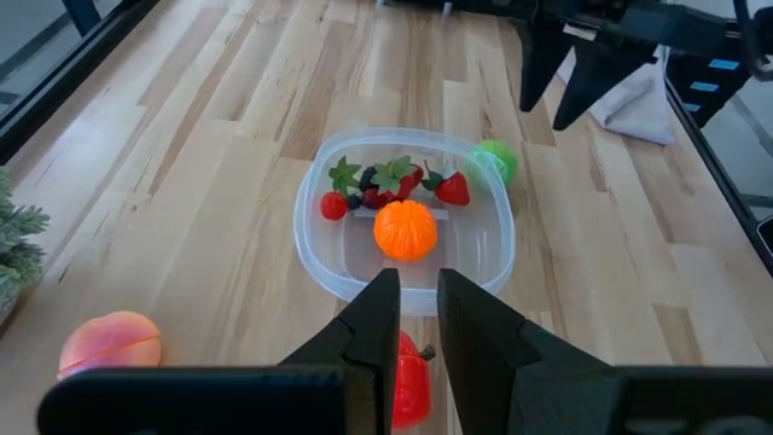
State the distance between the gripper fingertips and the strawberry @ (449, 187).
25.9 centimetres.
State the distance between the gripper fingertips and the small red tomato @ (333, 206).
24.3 centimetres.
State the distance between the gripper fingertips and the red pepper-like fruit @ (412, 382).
15.5 centimetres.
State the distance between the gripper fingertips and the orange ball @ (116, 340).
22.6 centimetres.
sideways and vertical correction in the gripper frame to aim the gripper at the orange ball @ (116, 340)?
17.9 centimetres left / 9.4 centimetres down.
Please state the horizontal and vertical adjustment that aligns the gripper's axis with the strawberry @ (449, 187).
4.4 centimetres right / 3.8 centimetres down.
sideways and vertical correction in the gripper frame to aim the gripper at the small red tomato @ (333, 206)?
6.0 centimetres left / 4.9 centimetres down.
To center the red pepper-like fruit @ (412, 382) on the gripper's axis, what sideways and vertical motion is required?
0.4 centimetres right / 12.1 centimetres down.
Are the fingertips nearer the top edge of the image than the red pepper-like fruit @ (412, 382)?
Yes.
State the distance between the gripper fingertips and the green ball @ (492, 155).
29.0 centimetres.
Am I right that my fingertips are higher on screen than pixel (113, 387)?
Yes.
